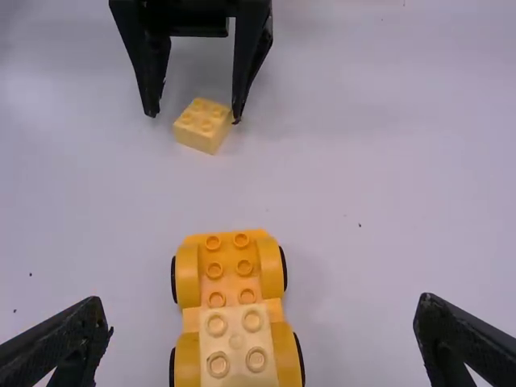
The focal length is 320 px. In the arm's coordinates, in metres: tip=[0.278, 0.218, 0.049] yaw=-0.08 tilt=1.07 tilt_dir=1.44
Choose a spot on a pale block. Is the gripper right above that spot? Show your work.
Pale block: pixel (235, 347)
Where the gripper would land: (253, 344)
Error right in the picture ≈ -0.008 m
Error up in the picture ≈ -0.002 m
Picture right, in the arm's axes = (cos(yaw), sin(yaw)) = (cos(-0.08), sin(-0.08)) = (0.997, -0.080)
Picture up, in the arm's axes = (-sin(yaw), cos(yaw)) = (0.080, 0.997)
Move = error right · picture right + error up · picture up = -0.008 · (0.997, -0.080) + (-0.002) · (0.080, 0.997) = (-0.008, -0.001) m
Goal = tip + move = (0.278, 0.218) + (-0.008, -0.001) = (0.270, 0.217) m
Distance to move = √((-0.008)² + (-0.001)²) = 0.008 m
Lined up (within 0.02 m)? 0.008 < 0.02, so yes
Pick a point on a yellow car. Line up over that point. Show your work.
Yellow car: pixel (230, 279)
Where the gripper would land: (253, 344)
Error right in the picture ≈ -0.012 m
Error up in the picture ≈ 0.034 m
Picture right, in the arm's axes = (cos(yaw), sin(yaw)) = (cos(-0.08), sin(-0.08)) = (0.997, -0.080)
Picture up, in the arm's axes = (-sin(yaw), cos(yaw)) = (0.080, 0.997)
Move = error right · picture right + error up · picture up = -0.012 · (0.997, -0.080) + 0.034 · (0.080, 0.997) = (-0.009, 0.035) m
Goal = tip + move = (0.278, 0.218) + (-0.009, 0.035) = (0.269, 0.253) m
Distance to move = √((-0.009)² + 0.035²) = 0.036 m
Lined up to begin with (within 0.02 m)? 0.036 ≥ 0.02, so no
